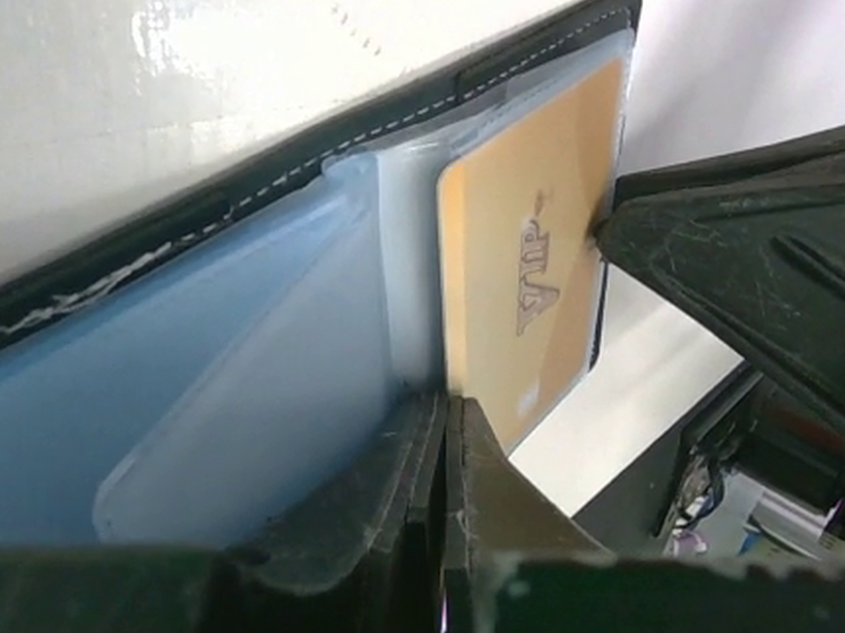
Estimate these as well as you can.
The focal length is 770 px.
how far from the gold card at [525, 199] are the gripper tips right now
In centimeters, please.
4 cm
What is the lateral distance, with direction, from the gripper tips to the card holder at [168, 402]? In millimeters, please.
Left 32 mm
